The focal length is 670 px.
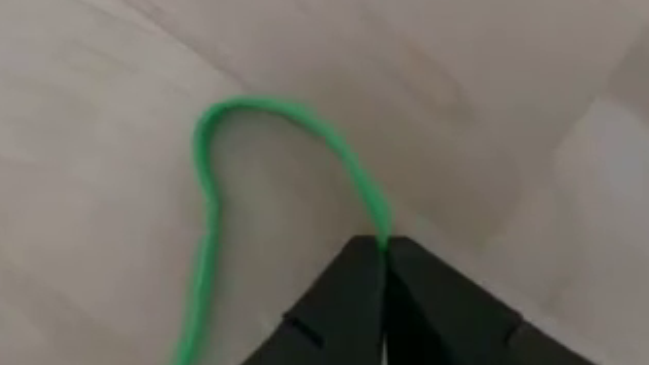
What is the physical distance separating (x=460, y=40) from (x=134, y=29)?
5.0cm

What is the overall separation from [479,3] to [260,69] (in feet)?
0.114

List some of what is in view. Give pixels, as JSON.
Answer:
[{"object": "green rubber band", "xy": [211, 217]}]

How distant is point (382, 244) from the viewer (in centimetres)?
10.3

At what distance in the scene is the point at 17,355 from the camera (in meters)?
0.108

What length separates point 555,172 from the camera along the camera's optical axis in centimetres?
10.2

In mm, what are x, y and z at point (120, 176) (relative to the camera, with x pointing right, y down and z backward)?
(-32, -1, -105)

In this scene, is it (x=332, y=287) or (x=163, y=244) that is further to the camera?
(x=163, y=244)

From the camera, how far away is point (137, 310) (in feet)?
0.350

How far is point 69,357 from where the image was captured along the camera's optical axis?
0.353 ft

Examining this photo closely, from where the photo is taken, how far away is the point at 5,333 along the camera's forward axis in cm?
10.8

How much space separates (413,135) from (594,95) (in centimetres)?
2.8

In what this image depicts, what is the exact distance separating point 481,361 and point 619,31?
6.0 centimetres

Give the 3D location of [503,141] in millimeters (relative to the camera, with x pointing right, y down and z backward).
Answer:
(27, -6, -102)

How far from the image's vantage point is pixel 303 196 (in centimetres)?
10.4

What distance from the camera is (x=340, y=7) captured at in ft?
0.332
